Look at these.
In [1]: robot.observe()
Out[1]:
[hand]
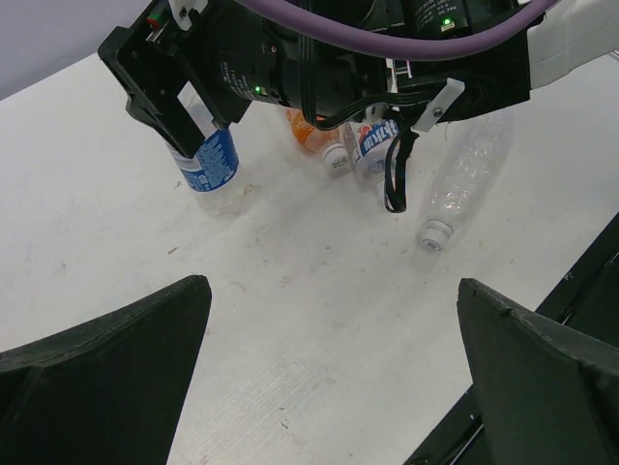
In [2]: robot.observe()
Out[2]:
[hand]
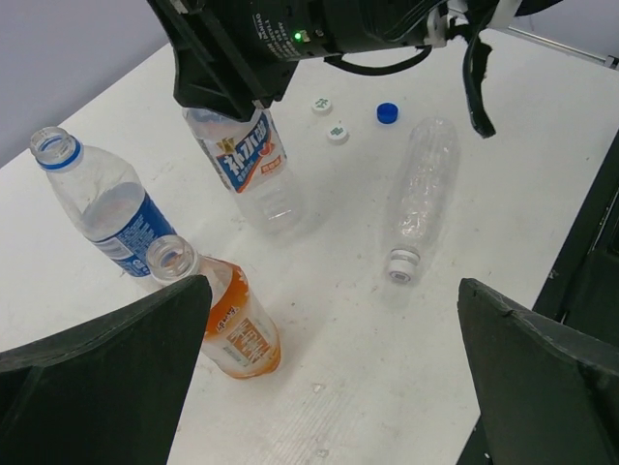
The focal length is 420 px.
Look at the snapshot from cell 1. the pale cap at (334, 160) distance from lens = 20.4 inches
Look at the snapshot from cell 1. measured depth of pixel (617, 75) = 24.4 inches
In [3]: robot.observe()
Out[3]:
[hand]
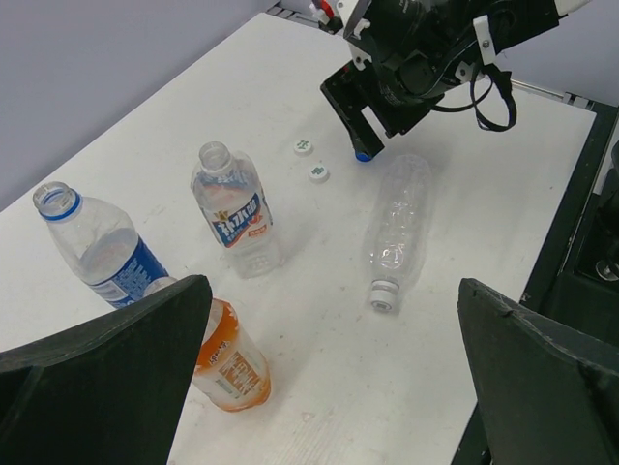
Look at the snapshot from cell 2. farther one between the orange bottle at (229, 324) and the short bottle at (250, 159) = the short bottle
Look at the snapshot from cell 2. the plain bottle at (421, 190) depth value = 20.6 inches
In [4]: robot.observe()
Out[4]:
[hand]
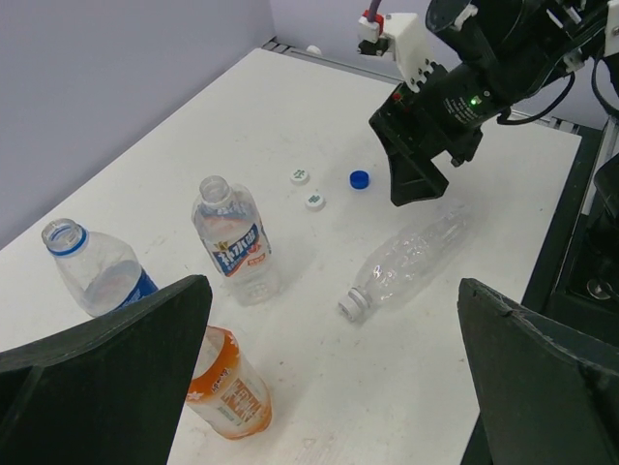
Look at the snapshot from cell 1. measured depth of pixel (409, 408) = 16.8 inches
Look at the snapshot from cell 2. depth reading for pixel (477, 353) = 4.8 inches
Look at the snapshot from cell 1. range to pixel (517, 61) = 8.5 inches
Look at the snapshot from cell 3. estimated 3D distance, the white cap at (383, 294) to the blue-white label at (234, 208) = 7.6 inches
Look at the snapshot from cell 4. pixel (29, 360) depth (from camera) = 3.1 inches
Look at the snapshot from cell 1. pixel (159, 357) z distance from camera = 4.5 inches
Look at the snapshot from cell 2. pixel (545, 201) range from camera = 19.6 inches
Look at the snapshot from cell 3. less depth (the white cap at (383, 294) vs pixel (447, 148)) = the white cap at (383, 294)
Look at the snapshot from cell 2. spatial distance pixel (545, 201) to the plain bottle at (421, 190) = 6.1 inches
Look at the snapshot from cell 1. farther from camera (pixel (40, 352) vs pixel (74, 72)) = pixel (74, 72)
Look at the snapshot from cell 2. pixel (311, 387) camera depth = 16.6 inches
